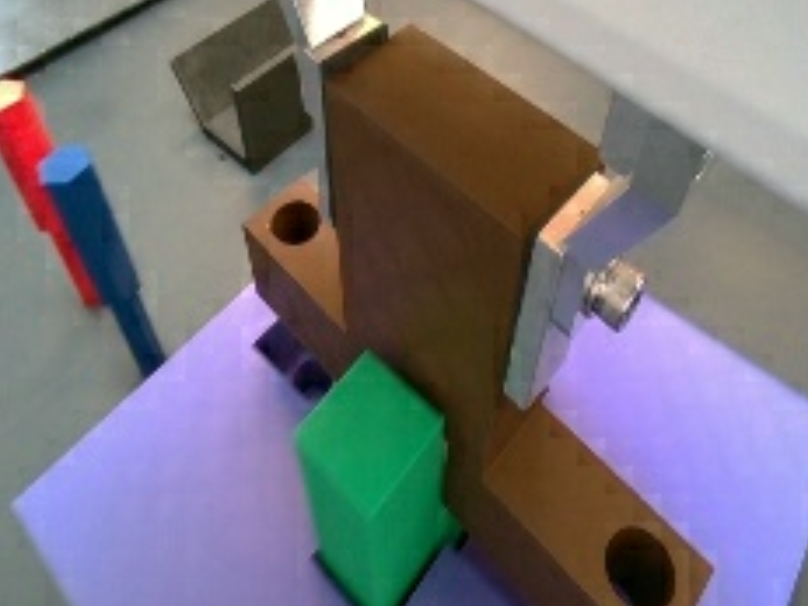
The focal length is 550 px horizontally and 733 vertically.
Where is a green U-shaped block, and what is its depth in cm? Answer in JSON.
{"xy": [372, 453], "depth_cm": 14.9}
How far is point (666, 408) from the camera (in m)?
0.221
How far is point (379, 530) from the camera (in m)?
0.148
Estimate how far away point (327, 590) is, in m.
0.187
